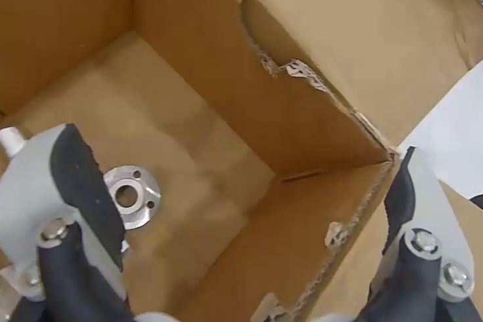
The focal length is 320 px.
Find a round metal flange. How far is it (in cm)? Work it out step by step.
Location: (133, 188)
Edge pixels: (122, 166), (148, 220)
Span in pixels = √((148 - 122)² + (220 - 166)²) = 60 px
Physical span ≈ 5.3 cm
Depth = focal length × physical span / span in pixels = 320 × 5.3 / 60 = 28.3 cm
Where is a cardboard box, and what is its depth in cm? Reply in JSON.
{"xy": [235, 28], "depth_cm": 22.3}
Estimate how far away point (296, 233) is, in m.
0.222
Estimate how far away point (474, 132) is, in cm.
144.9
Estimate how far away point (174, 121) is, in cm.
31.8
